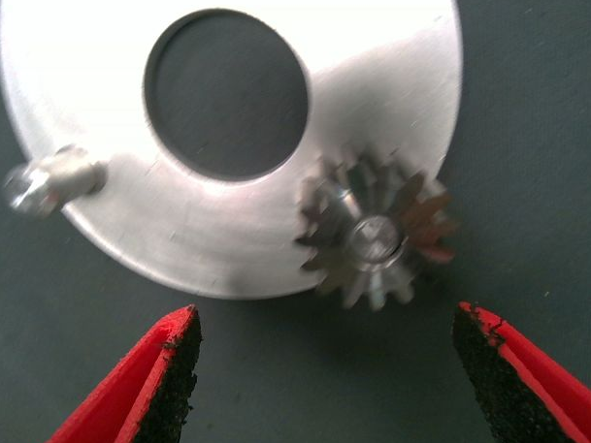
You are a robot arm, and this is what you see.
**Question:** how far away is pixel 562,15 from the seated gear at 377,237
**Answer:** 8 centimeters

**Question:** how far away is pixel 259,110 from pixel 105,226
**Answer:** 7 centimeters

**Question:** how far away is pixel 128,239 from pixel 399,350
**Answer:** 11 centimeters

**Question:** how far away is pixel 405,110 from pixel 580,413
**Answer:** 8 centimeters

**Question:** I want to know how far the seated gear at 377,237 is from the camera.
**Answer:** 9 centimeters

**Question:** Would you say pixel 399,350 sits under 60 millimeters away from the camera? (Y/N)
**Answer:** N

